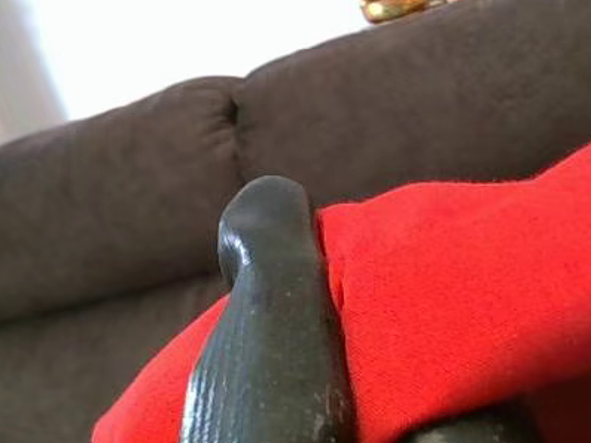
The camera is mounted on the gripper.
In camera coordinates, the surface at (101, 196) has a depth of 676 mm.
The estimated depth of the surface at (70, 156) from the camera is 691 mm.
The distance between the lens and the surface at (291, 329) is 57 mm.
